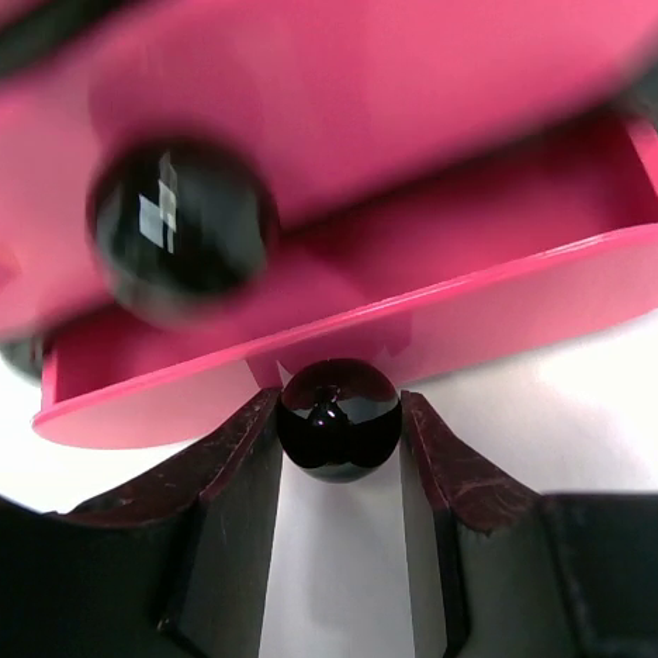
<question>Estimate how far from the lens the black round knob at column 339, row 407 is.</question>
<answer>roughly 125 mm</answer>
